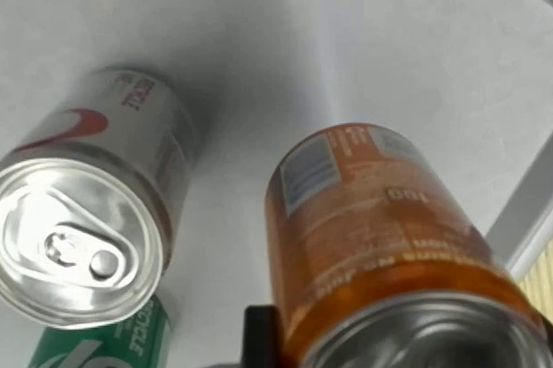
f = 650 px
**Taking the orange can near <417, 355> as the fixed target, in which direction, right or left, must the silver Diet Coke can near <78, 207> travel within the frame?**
Right.

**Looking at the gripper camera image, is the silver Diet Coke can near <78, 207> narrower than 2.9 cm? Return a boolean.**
False

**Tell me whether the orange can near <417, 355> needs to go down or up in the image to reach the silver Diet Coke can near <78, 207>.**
Up.

